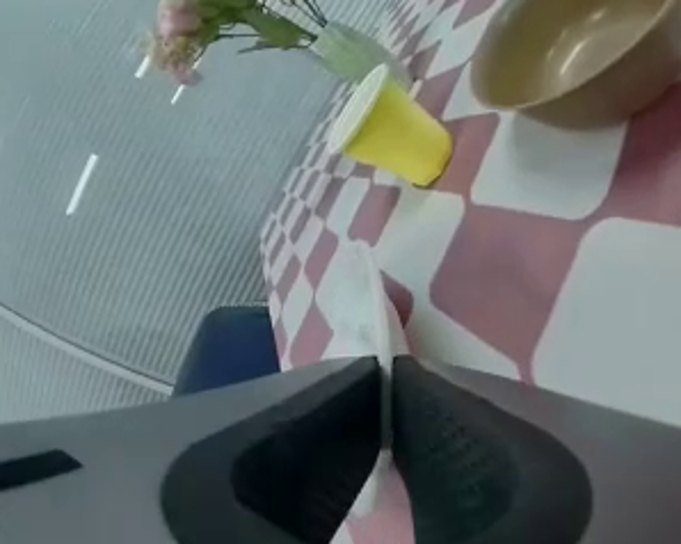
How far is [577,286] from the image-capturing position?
12.3 centimetres

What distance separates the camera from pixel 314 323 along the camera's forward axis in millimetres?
359

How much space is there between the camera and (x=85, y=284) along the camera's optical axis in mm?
946

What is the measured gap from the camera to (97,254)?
93.2 cm

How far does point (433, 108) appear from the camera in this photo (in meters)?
0.304

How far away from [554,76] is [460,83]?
0.142 m

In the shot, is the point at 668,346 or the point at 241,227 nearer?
the point at 668,346

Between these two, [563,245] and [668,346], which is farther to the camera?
[563,245]

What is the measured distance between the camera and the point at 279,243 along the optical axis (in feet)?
2.235

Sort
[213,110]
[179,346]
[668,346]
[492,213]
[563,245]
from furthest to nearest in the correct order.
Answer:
1. [179,346]
2. [213,110]
3. [492,213]
4. [563,245]
5. [668,346]

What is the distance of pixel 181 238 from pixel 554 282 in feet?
3.316

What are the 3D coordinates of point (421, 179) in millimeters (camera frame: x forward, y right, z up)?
(250, 61, 69)

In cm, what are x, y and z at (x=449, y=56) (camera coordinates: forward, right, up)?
(31.9, 11.7, 23.5)

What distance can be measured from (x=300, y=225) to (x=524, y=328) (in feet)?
1.595

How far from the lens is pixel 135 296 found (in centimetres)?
99.4

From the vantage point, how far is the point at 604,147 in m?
0.124

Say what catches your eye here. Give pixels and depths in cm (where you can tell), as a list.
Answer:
- yellow cup [396,131]: 21.7 cm
- tan bowl [586,19]: 12.9 cm
- plate [362,307]

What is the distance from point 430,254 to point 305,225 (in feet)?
1.200
